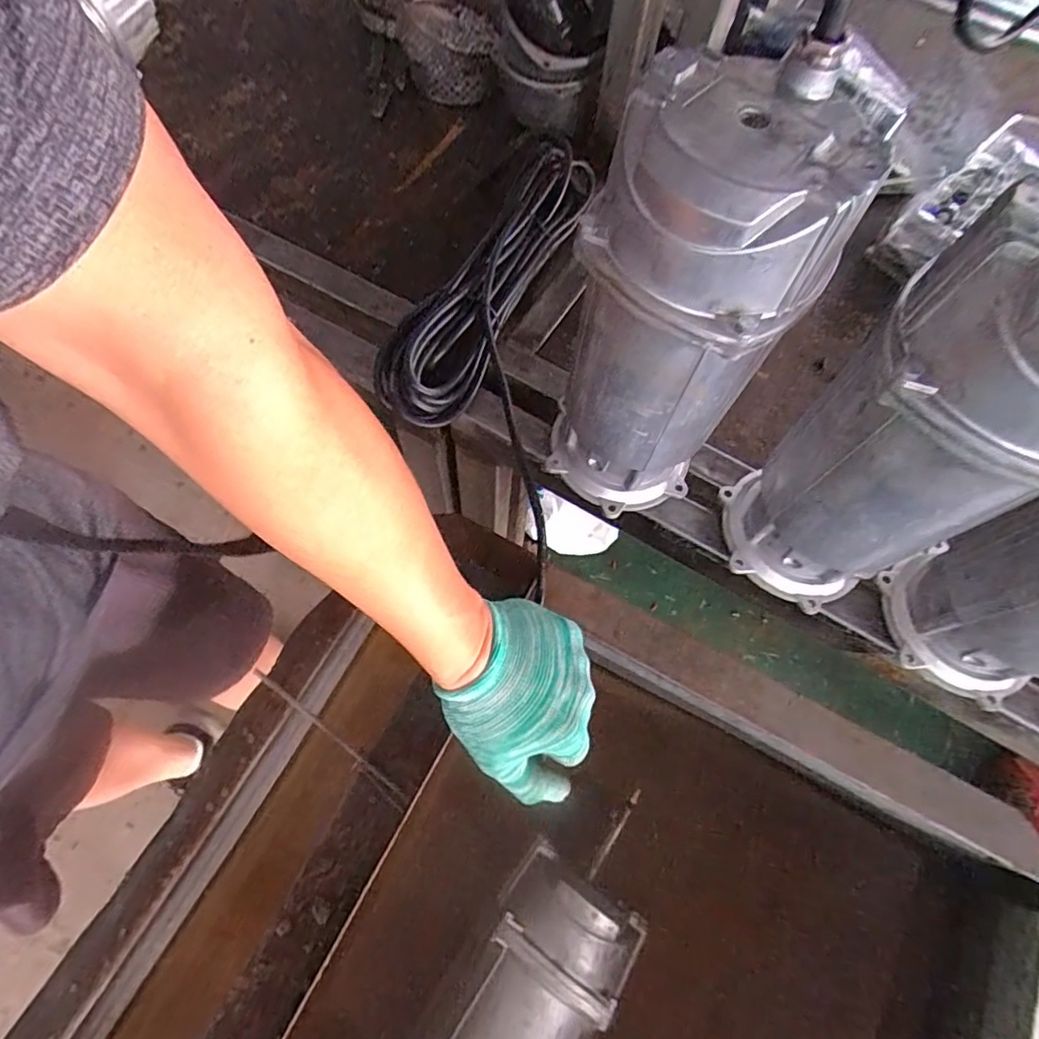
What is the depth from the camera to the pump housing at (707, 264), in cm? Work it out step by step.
Edges: (840, 15), (578, 495)
Real size across the view ≈ 37.3 cm
Size in the image = √((840 - 578)² + (495 - 15)²) = 547 px
Focal length ≈ 560 px
Depth = focal length × real size / size in the image = 560 × 37.3 / 547 = 38.2 cm
